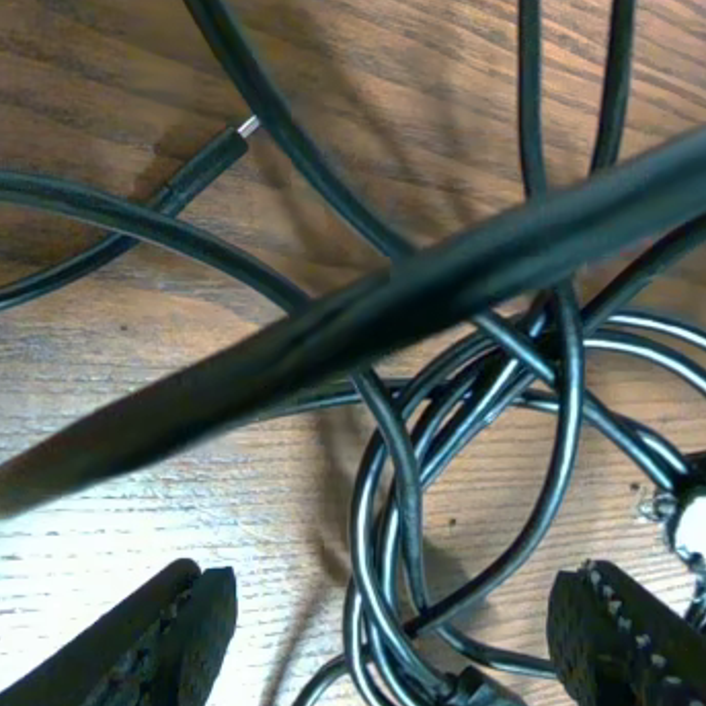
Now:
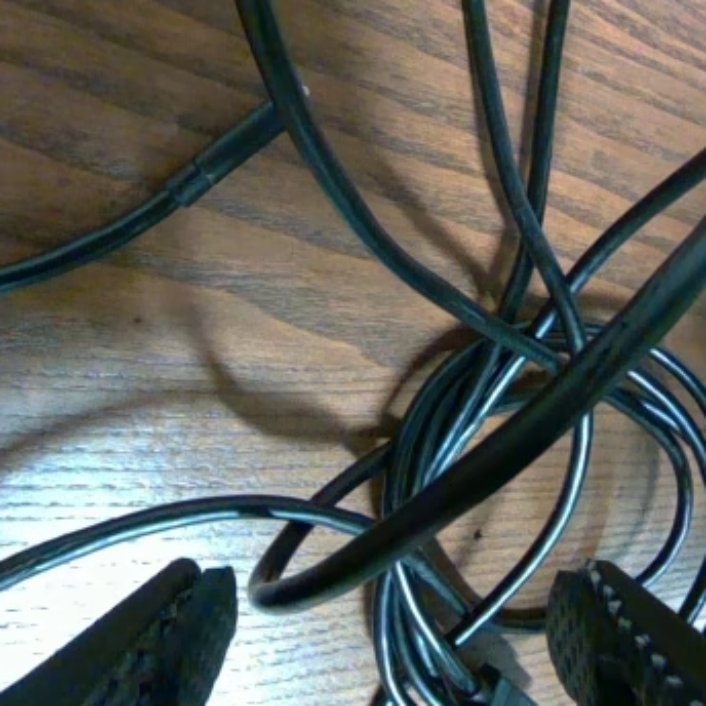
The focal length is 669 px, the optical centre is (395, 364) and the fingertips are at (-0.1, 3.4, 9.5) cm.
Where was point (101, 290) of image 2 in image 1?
[90, 301]
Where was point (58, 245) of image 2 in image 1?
[54, 263]
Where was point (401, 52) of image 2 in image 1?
[356, 78]
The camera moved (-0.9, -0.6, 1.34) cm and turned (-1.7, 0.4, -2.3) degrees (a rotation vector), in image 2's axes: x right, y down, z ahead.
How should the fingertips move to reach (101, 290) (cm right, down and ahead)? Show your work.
In image 1: (90, 301)
Lens distortion: small
Without the rotation = (90, 301) rotated by (1.7, -0.4, 2.3) degrees = (86, 268)
Parallax in y = 268 - 290 = -22 px
Pixels from centre = 268 - 364 = -96 px
Depth = (focal length × move down - pixels from centre × move ahead) / parallax = (669 × (-0.6) - (-96) × 1.34) / (-22) = (-401.4 - (-128.64)) / (-22) = -272.76 / (-22) = 12.4 cm
Right of the camera = (x - centre x) × depth / focal length = (101 - 395) × 12.4 / 669 = -5.4 cm
Down from the camera = (y - centre y) × depth / focal length = (290 - 364) × 12.4 / 669 = -1.4 cm
Offset = (right, down, depth) - fingertips = (-5.4, -1.4, 12.4) - (-0.1, 3.4, 9.5) = (-5.3, -4.8, 2.9) cm
Between the fingers? no
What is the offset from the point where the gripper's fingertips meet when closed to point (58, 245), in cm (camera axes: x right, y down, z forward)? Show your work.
In image 1: (54, 263)
Lens distortion: small
Without the rotation = (54, 263) rotated by (1.7, -0.4, 2.3) degrees = (51, 228)
Parallax in y = 228 - 245 = -17 px
Pixels from centre = 228 - 364 = -136 px
Depth = (focal length × move down - pixels from centre × move ahead) / parallax = (669 × (-0.6) - (-136) × 1.34) / (-17) = (-401.4 - (-182.24)) / (-17) = -219.16 / (-17) = 12.9 cm
Right of the camera = (x - centre x) × depth / focal length = (58 - 395) × 12.9 / 669 = -6.5 cm
Down from the camera = (y - centre y) × depth / focal length = (245 - 364) × 12.9 / 669 = -2.3 cm
Offset = (right, down, depth) - fingertips = (-6.5, -2.3, 12.9) - (-0.1, 3.4, 9.5) = (-6.4, -5.7, 3.4) cm
Between the fingers? no
